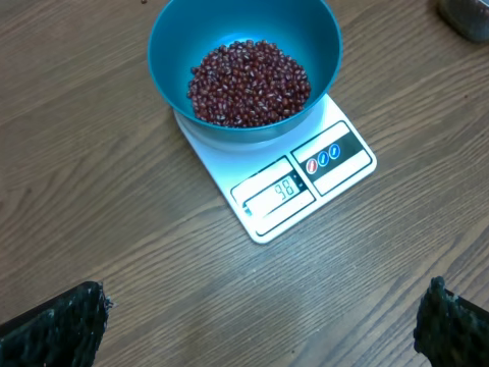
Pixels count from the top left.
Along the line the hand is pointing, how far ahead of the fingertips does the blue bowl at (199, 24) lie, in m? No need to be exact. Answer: 0.29
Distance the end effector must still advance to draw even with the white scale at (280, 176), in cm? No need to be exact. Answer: 23
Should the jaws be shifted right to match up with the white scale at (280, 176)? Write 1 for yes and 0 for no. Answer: 1
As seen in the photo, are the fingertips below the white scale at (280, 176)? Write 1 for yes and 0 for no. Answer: 1
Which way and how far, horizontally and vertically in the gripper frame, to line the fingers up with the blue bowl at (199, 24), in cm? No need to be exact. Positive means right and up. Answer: (-7, 7)
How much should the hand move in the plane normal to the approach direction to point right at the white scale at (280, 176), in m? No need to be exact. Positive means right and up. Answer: (0.01, -0.07)
